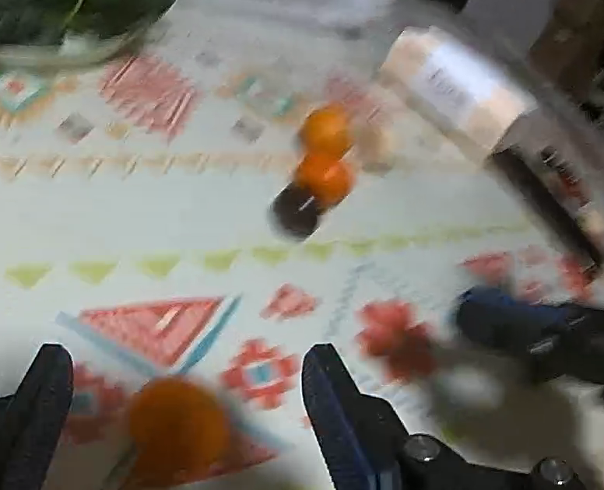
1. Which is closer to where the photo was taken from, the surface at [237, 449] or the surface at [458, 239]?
The surface at [237, 449], it seems.
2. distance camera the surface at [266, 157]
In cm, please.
About 30.0 cm from the camera.
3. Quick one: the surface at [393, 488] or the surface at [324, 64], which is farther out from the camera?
The surface at [324, 64], it's more distant.
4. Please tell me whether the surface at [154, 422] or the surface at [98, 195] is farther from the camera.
The surface at [98, 195] is further away.
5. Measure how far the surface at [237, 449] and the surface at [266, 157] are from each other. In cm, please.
That's roughly 18.4 cm.
